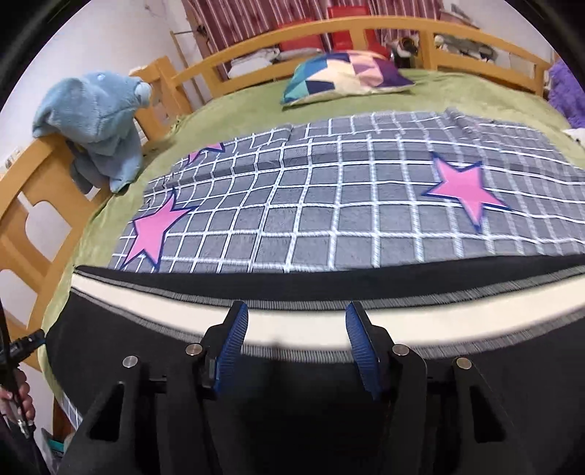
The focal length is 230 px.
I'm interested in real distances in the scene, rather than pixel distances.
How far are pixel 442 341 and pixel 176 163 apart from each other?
62.9 centimetres

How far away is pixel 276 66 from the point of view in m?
0.692

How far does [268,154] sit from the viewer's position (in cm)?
32.6

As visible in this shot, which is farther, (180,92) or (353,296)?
(180,92)

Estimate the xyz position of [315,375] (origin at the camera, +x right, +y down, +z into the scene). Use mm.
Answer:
(13, 87, 137)

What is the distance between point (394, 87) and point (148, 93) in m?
0.704

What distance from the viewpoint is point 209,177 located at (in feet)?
1.190

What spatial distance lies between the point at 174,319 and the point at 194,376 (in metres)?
0.166

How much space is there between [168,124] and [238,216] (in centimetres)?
95.9

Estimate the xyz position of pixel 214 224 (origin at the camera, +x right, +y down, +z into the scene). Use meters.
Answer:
(-0.110, -0.033, 0.287)

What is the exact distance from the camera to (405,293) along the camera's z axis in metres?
0.156

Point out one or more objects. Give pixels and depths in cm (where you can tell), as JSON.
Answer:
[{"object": "grey checked blanket", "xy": [329, 197], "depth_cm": 26.0}, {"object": "wooden bed rail", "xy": [36, 190]}, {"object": "pants", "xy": [153, 343], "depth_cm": 18.3}, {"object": "blue plush garment", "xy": [98, 120]}, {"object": "patchwork pillow", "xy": [347, 75], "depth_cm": 45.6}]

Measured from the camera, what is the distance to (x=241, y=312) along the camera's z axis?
4.22 inches

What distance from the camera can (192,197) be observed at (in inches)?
13.96

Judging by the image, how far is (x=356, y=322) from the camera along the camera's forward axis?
10.0 centimetres

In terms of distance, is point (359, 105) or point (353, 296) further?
point (359, 105)

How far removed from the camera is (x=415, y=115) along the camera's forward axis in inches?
13.33

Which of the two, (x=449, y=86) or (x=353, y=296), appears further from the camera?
(x=449, y=86)
